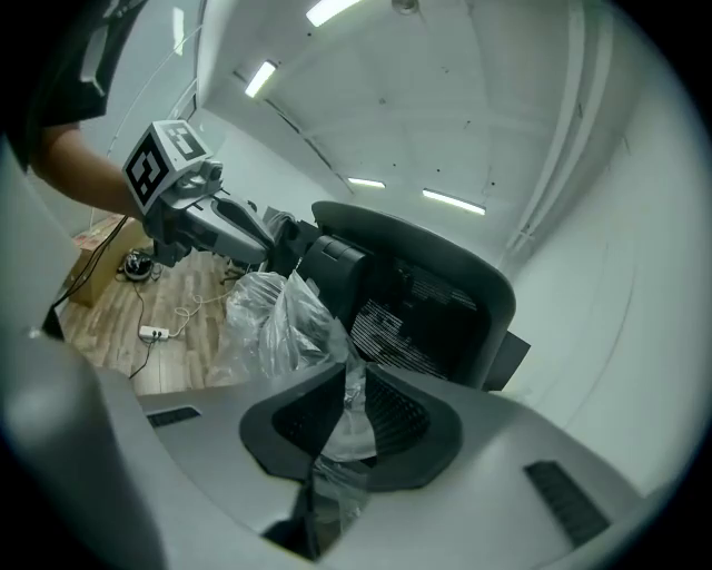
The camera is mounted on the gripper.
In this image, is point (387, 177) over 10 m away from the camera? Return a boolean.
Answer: false
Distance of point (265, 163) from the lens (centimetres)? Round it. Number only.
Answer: 348
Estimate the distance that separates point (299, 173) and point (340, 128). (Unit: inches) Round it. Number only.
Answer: 72
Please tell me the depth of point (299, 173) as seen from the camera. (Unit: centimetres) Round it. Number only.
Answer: 424
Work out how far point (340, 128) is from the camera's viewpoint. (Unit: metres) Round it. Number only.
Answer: 2.97
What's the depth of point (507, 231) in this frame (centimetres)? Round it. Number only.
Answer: 279
